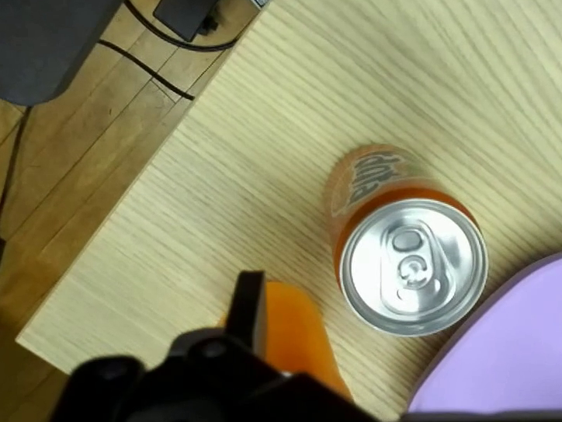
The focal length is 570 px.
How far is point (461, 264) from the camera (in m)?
0.21
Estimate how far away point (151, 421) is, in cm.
11.1
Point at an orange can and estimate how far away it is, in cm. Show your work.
Location: (409, 249)
Endpoints: (333, 251), (477, 226)
Size in pixels = sqrt((477 - 333)^2 + (251 - 226)^2) = 146 px
Actual size: about 5.3 cm
Depth = focal length * actual size / size in pixels = 570 * 5.3 / 146 = 20.7 cm
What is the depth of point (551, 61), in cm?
28.7
